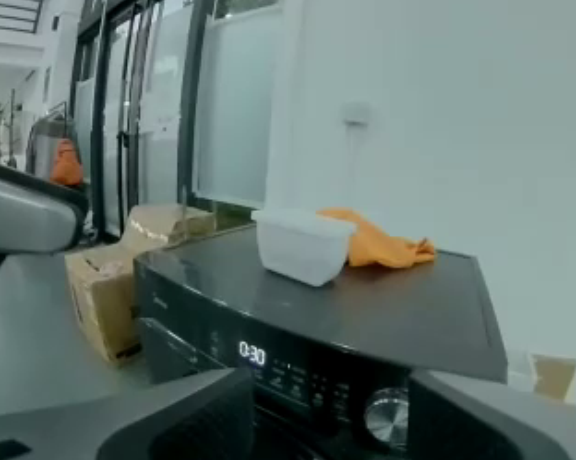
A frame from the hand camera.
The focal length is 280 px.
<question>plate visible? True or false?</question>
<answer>false</answer>
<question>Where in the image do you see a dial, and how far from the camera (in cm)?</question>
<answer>(386, 416), 24 centimetres</answer>
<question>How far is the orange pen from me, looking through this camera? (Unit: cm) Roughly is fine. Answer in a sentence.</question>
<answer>No orange pen in view, so I can't say.</answer>
